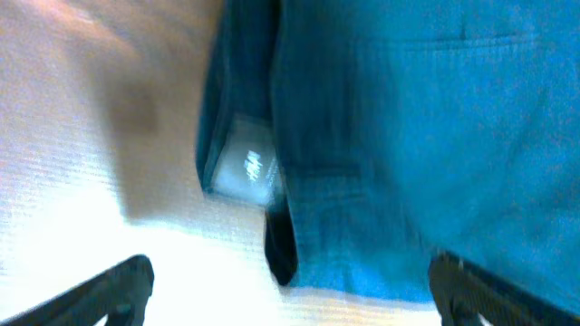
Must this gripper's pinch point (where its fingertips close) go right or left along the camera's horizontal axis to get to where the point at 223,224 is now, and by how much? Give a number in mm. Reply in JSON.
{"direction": "left", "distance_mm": 38}

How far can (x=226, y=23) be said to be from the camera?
14.6 centimetres

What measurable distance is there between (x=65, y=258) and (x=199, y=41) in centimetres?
12.6

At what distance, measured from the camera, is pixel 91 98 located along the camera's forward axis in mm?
139

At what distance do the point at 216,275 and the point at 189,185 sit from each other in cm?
5.4

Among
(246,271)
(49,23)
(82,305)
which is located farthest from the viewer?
(246,271)

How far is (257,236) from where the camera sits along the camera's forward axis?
17.4cm

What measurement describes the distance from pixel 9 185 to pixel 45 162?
1.7 centimetres

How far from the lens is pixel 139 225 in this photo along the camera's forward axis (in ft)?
0.494

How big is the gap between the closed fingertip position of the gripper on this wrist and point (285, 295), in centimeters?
10.1

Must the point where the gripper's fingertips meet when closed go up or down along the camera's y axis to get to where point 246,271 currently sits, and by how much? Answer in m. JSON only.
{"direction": "down", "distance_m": 0.030}

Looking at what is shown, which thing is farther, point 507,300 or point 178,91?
point 178,91

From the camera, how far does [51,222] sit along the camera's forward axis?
0.137 m

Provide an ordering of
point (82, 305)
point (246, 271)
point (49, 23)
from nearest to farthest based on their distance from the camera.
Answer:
point (82, 305)
point (49, 23)
point (246, 271)

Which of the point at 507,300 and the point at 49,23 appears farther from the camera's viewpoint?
the point at 49,23

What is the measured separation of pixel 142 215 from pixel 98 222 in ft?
0.066

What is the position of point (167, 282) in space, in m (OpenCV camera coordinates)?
(-0.068, 0.064, 0.158)

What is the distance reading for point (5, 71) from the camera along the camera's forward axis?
12.7 cm

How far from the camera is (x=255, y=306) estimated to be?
176 millimetres

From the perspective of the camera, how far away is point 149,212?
0.152m

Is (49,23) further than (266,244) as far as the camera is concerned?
No

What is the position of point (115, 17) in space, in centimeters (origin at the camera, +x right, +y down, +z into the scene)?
(-8.5, -7.0, 13.9)

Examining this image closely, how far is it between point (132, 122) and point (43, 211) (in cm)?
5.7

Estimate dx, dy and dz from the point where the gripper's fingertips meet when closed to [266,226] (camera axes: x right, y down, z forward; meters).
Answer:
(-0.014, 0.004, 0.080)

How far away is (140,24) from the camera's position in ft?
0.470

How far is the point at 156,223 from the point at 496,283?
147 mm

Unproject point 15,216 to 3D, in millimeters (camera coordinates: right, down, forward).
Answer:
(-126, 24, 132)
